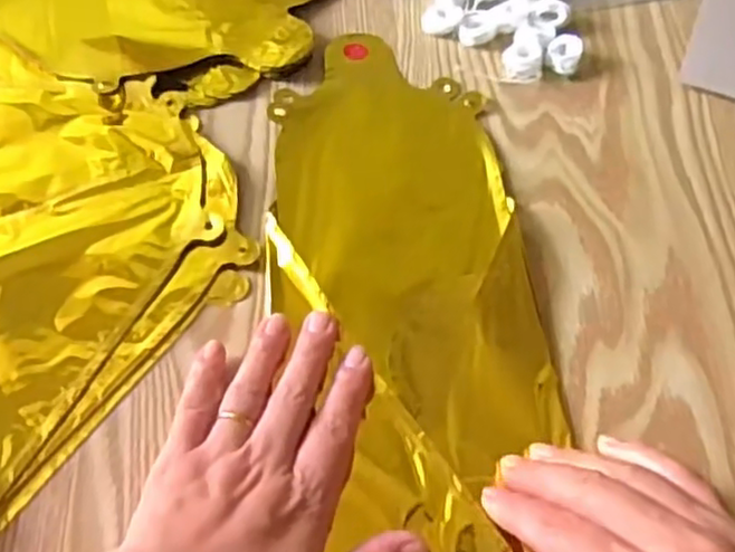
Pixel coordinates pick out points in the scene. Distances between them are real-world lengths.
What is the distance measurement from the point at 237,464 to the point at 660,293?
0.226 meters

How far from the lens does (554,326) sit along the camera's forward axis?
0.387m

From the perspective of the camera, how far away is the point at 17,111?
41.8cm

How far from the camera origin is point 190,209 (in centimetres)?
39.5

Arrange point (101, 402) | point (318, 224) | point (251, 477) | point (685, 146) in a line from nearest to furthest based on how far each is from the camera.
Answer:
point (251, 477)
point (101, 402)
point (318, 224)
point (685, 146)

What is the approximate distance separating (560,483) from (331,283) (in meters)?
0.139

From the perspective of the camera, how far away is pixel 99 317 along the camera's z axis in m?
0.362

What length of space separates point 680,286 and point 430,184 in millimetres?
133

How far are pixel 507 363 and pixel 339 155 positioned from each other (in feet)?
0.479

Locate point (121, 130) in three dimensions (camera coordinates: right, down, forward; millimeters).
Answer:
(-140, -83, 417)

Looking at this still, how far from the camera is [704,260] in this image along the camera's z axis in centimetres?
41.2

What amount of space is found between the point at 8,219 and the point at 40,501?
150 mm

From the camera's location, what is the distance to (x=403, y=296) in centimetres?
38.2

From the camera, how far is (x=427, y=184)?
41.8 cm

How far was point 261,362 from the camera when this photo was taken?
34.7 centimetres

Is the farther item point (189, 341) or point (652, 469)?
point (189, 341)

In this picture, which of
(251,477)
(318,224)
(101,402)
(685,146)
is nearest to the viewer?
(251,477)

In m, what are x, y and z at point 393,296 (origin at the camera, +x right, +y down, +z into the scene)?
(0.012, 0.010, 0.381)

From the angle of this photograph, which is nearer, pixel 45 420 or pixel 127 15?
pixel 45 420

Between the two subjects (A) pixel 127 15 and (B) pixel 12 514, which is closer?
(B) pixel 12 514

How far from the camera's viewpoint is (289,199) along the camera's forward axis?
0.408 metres

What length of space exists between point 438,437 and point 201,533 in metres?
0.118

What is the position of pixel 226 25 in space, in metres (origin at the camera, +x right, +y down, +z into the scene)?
(-0.087, -0.154, 0.457)
